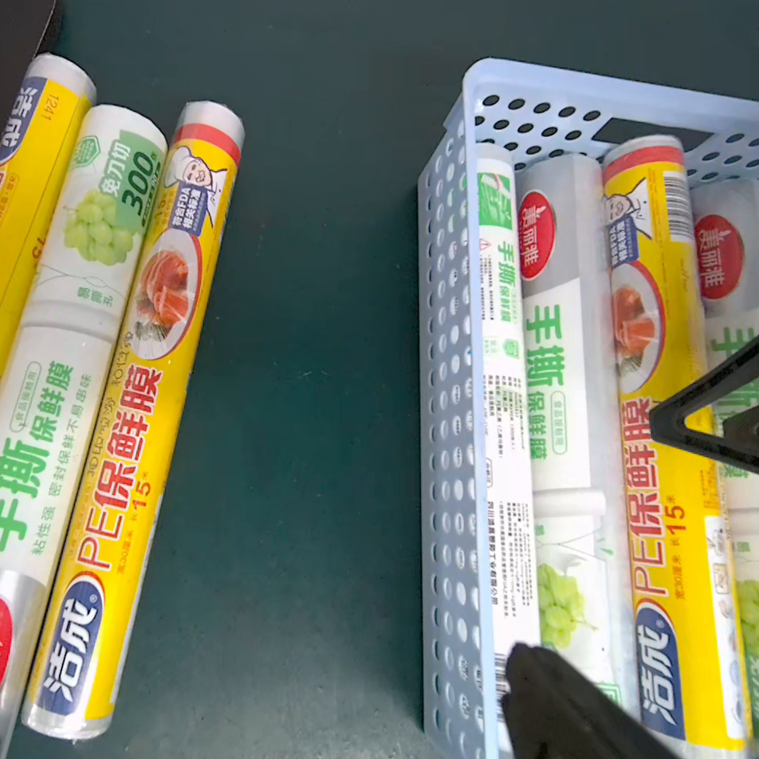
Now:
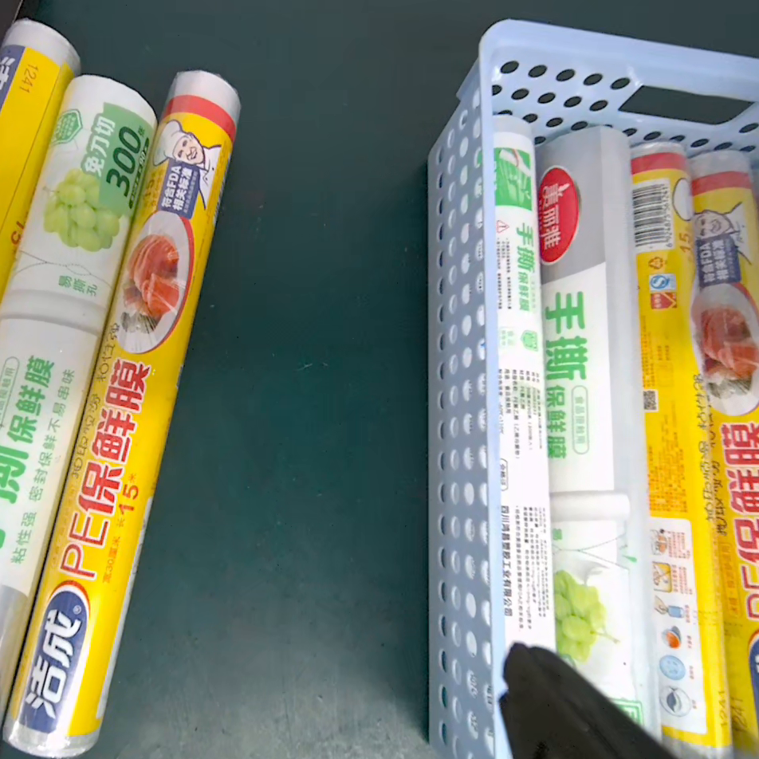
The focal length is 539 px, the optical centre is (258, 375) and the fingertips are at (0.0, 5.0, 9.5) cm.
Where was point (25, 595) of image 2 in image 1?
[43, 585]
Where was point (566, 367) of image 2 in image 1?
[545, 375]
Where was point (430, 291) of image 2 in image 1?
[421, 304]
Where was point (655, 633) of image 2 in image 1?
[631, 621]
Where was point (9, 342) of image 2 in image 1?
[31, 348]
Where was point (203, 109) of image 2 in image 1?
[210, 136]
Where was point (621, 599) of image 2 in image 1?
[598, 590]
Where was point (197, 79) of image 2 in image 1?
[205, 109]
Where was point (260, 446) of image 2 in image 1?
[263, 448]
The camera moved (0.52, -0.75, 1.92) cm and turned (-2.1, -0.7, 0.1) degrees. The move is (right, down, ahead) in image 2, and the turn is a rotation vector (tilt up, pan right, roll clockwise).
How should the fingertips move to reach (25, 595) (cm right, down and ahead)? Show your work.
Same point in image 1: (43, 585)
Lens distortion: small
Without the rotation = (43, 585) rotated by (2.1, 0.7, -0.1) degrees = (54, 562)
Shift in y = 562 − 595 = -33 px
Pixels from centre = 562 − 375 = 187 px
Depth = (focal length × move down − pixels from centre × move ahead) ÷ shift = (539 × (-0.75) − 187 × 1.92) ÷ (-33) = (-404.25 − 359.04) ÷ (-33) = -763.29 ÷ (-33) = 23.1 cm
Right of the camera ≈ -10.0 cm
Down from the camera ≈ 8.9 cm
From the fingertips = (right, down, depth) − fingertips = (-10.0, 8.9, 23.1) − (0.0, 5.0, 9.5) = (-10.0, 3.9, 13.6) cm
Between the fingers? no
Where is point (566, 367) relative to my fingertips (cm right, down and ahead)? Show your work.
Same point in image 1: (545, 375)
Lens distortion: small, but non-square pixels can throw off triangulation
Depth by eye ≈ 27.1 cm
Right of the camera ≈ 15.6 cm
Down from the camera ≈ -0.3 cm
From the fingertips = (right, down, depth) − fingertips = (15.6, -0.3, 27.1) − (0.0, 5.0, 9.5) = (15.6, -5.3, 17.6) cm
Between the fingers? no
